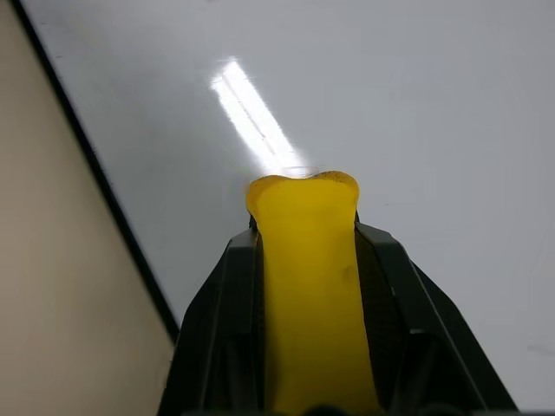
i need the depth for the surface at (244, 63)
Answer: Close to 13.2 cm.
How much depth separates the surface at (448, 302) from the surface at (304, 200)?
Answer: 2.8 cm farther.
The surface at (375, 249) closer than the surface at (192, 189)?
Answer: yes
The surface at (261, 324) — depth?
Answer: I'd estimate 7.4 cm.
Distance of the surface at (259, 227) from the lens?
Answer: Looks like 9.2 cm.
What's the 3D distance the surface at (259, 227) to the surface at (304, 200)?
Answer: Close to 1.5 cm.
